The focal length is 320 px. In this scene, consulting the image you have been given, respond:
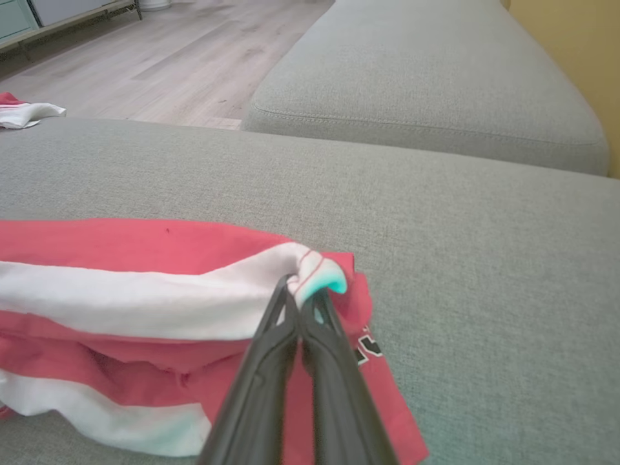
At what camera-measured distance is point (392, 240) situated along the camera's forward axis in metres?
0.222

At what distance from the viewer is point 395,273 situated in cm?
20.0

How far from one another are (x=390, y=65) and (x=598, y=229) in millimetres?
412

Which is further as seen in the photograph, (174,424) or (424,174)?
(424,174)

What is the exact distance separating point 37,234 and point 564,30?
995 mm

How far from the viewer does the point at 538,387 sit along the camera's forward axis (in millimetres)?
153

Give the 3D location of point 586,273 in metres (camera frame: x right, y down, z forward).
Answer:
(0.181, 0.027, 0.208)

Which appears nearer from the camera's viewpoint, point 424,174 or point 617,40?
point 424,174

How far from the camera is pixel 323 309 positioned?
9.0 centimetres

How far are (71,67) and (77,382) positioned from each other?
227.7cm

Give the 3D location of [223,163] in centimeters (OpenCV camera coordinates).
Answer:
(-8.1, -6.5, 30.1)

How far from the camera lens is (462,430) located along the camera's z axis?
0.138 meters

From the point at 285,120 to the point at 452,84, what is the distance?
0.255m

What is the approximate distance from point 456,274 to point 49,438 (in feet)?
0.776

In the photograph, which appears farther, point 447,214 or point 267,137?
point 267,137

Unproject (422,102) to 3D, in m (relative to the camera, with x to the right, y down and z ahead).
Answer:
(0.161, -0.186, 0.477)

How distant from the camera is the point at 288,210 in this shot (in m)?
0.244

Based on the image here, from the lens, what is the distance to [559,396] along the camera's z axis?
5.90 inches

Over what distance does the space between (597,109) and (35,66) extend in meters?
2.548

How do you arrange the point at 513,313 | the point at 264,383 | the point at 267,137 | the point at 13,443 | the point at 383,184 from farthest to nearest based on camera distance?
the point at 267,137 → the point at 383,184 → the point at 513,313 → the point at 13,443 → the point at 264,383

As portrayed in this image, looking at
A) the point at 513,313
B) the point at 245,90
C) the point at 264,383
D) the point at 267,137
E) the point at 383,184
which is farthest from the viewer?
the point at 245,90

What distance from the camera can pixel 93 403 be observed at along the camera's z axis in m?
0.125

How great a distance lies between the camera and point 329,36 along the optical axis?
2.280 feet
